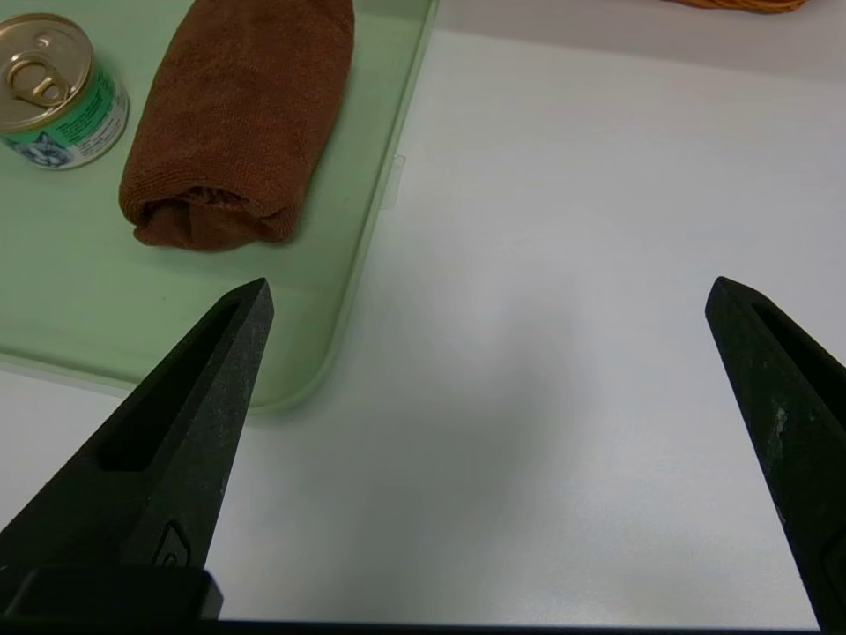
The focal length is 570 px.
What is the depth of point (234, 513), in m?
0.228
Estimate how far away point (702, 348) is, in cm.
24.4
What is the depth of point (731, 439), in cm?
23.1
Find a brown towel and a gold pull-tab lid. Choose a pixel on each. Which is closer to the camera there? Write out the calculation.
Brown towel: pixel (251, 76), depth ~ 22.4 cm
Gold pull-tab lid: pixel (48, 93), depth ~ 25.8 cm
Compare the depths: 22.4 < 25.8
Closer to the camera: brown towel
